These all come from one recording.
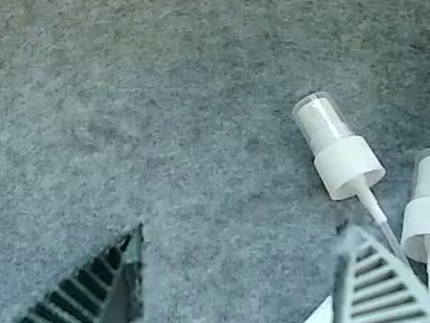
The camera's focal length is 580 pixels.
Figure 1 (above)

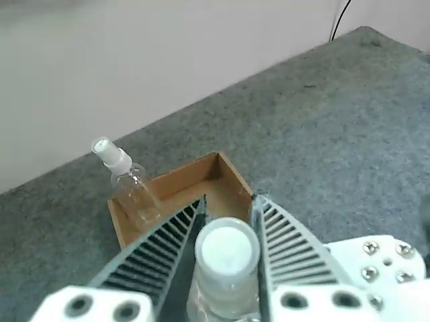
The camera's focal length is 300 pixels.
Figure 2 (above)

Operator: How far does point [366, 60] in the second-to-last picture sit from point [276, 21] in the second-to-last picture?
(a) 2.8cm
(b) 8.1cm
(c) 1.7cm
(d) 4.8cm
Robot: (d) 4.8cm
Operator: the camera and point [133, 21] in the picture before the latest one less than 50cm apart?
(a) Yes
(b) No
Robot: (a) Yes
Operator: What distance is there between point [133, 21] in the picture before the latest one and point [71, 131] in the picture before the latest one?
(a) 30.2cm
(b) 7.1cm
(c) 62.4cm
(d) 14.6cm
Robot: (b) 7.1cm
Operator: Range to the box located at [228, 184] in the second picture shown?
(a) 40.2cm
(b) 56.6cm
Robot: (a) 40.2cm
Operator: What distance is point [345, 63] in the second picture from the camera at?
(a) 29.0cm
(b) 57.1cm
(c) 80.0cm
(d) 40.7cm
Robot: (b) 57.1cm
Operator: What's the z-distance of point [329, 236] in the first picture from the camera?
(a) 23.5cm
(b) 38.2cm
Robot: (a) 23.5cm
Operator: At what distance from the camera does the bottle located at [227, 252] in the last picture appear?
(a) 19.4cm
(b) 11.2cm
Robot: (b) 11.2cm
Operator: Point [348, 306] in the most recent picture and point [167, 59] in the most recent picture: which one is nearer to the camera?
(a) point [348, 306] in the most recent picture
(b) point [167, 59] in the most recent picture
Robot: (a) point [348, 306] in the most recent picture
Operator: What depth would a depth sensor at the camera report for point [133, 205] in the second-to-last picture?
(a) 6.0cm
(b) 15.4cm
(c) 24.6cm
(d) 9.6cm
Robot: (c) 24.6cm
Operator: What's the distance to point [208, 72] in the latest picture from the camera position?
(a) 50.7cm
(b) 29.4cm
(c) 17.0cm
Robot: (a) 50.7cm
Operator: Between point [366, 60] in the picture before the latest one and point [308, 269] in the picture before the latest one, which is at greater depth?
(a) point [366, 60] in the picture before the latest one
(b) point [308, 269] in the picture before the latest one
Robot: (a) point [366, 60] in the picture before the latest one
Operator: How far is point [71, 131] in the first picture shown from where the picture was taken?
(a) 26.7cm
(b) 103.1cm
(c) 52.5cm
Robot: (a) 26.7cm
